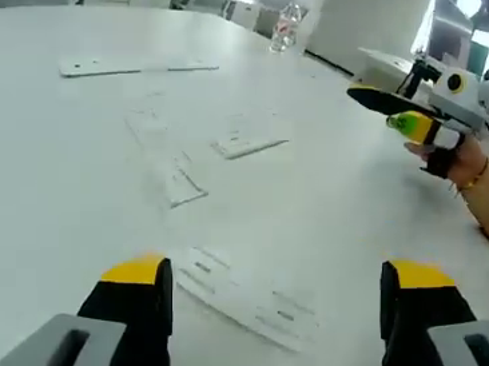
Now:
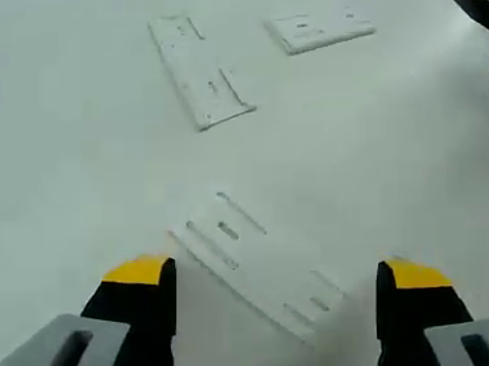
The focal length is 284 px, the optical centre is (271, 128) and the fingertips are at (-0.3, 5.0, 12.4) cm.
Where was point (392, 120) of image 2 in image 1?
[320, 200]
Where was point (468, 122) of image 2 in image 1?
[386, 196]
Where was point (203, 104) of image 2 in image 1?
[170, 188]
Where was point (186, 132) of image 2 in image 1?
[160, 208]
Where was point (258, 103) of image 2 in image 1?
[210, 190]
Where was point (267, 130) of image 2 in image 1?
[222, 207]
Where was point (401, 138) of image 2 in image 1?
[331, 212]
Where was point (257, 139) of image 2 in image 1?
[215, 213]
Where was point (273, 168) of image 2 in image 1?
[231, 231]
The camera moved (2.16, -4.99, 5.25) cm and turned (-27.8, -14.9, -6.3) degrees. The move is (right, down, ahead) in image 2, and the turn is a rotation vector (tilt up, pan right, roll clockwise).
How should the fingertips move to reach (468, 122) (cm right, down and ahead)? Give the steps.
Match in image 1: (386, 196)
Lens distortion: too large to triangulate
Depth by eye ≈ 22.8 cm
Right of the camera ≈ 19.2 cm
Down from the camera ≈ -0.7 cm
Offset = (right, down, depth) − fingertips = (19.2, -0.7, 22.8) − (-0.3, 5.0, 12.4) = (19.5, -5.7, 10.4) cm
Between the fingers? no
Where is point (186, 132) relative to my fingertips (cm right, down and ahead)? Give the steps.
Match in image 1: (160, 208)
Lens distortion: too large to triangulate
Depth by eye ≈ 16.1 cm
Right of the camera ≈ -5.0 cm
Down from the camera ≈ 0.2 cm
Offset = (right, down, depth) − fingertips = (-5.0, 0.2, 16.1) − (-0.3, 5.0, 12.4) = (-4.7, -4.8, 3.7) cm
Between the fingers? no
